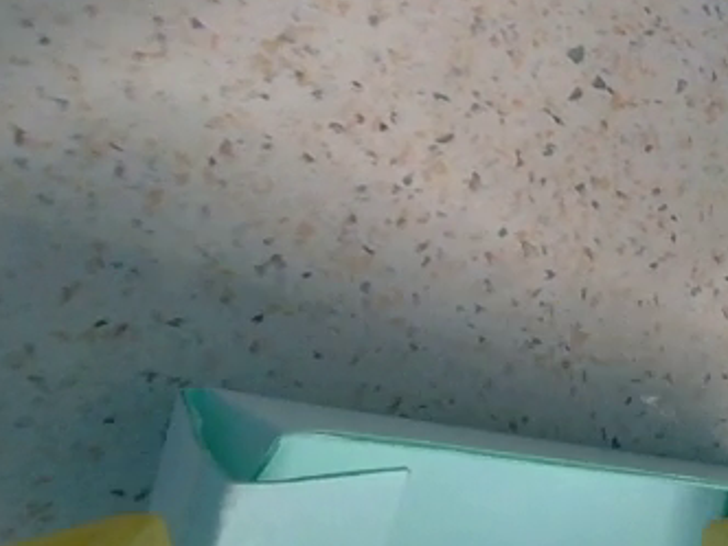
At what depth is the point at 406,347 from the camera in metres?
0.19

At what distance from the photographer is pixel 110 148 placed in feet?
0.54

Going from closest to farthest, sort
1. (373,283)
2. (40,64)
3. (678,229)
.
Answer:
1. (40,64)
2. (373,283)
3. (678,229)

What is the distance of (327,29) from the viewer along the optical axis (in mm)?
174

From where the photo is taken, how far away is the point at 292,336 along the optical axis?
0.588 ft

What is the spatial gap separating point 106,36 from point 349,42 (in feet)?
0.16

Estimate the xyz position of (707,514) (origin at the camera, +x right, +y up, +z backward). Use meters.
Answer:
(0.088, -0.062, -0.213)

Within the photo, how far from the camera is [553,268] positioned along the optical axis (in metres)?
0.20

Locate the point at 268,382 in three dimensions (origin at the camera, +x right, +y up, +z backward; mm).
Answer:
(-19, -23, -179)

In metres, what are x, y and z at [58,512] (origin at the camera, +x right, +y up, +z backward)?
(-0.059, -0.046, -0.170)

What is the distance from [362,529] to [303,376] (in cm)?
4.9

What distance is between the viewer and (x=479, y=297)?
19.0 centimetres

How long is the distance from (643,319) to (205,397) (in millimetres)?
106

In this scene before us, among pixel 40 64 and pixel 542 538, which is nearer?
pixel 40 64

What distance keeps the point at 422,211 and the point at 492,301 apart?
0.03 meters

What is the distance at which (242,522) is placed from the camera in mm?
125

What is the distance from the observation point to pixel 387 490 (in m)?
0.14

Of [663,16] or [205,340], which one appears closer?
[205,340]

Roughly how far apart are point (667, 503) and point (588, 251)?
0.07 meters

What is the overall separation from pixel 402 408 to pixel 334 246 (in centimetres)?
3.9

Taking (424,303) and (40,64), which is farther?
(424,303)

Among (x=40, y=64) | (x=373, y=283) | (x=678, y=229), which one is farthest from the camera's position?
(x=678, y=229)

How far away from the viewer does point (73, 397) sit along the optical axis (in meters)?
0.17
